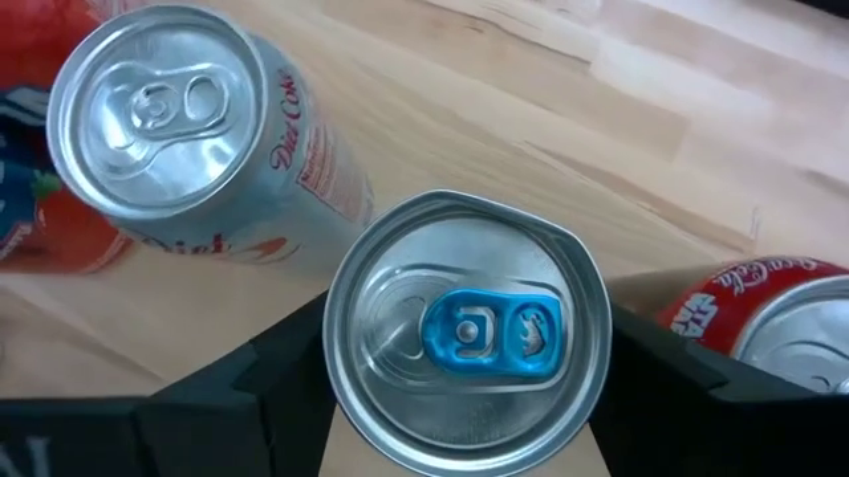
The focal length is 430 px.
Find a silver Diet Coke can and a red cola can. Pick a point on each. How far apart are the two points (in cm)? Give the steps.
Silver Diet Coke can: pixel (174, 119), depth ≈ 9.8 cm
Red cola can: pixel (778, 312), depth ≈ 8.7 cm
Offset across the image ≈ 13.6 cm
Depth offset = 9.8 - 8.7 = 1.1 cm
Total distance = √(offset across the image² + depth offset²) = √(13.6² + 1.1²) = 13.6 cm
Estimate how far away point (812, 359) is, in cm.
8.5
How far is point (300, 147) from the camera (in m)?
0.11
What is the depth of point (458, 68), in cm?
38.4
